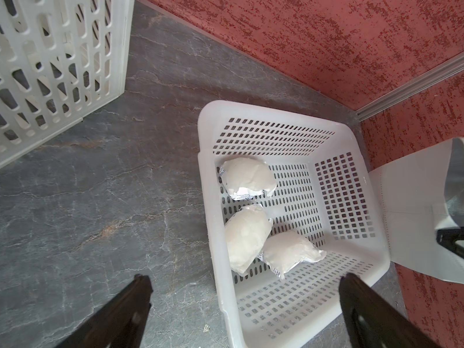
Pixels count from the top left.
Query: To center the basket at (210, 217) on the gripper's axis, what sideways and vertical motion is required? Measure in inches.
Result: left 1.3 inches, down 1.3 inches
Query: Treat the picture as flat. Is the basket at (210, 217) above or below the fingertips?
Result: above
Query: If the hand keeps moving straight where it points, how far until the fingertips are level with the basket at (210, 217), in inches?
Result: 3.5 inches
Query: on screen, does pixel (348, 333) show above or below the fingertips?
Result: below
